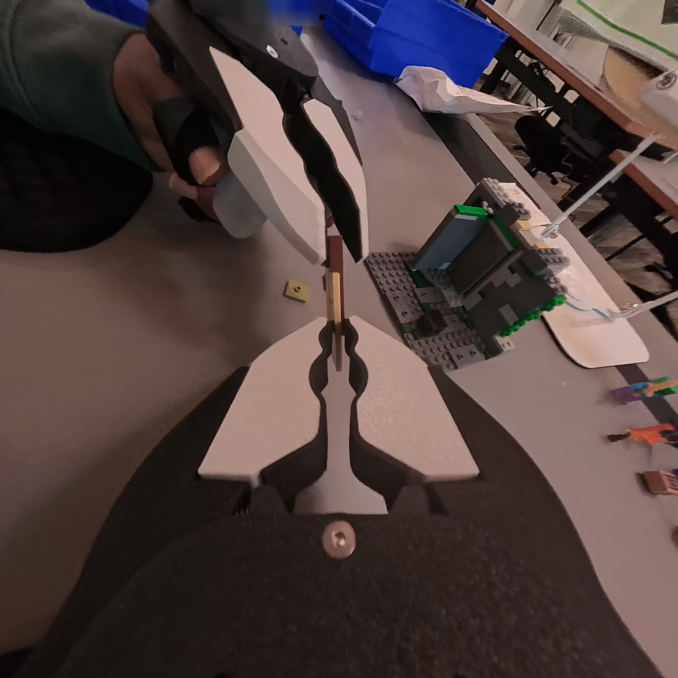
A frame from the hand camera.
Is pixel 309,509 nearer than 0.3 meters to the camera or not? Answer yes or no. yes
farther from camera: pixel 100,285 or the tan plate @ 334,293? pixel 100,285
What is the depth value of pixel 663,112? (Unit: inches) 10 inches
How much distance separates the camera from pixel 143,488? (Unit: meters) 0.06 meters
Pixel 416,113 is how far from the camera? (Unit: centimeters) 50 centimeters
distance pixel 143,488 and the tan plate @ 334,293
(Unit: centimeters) 10 centimeters
